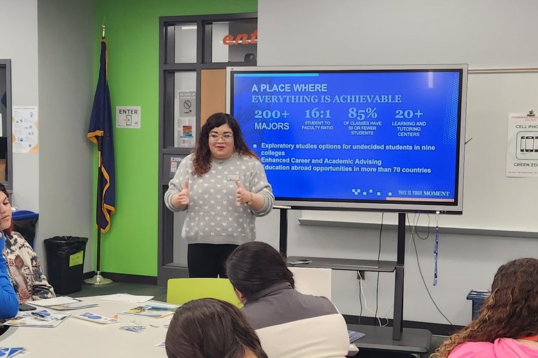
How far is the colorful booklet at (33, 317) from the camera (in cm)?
347.9
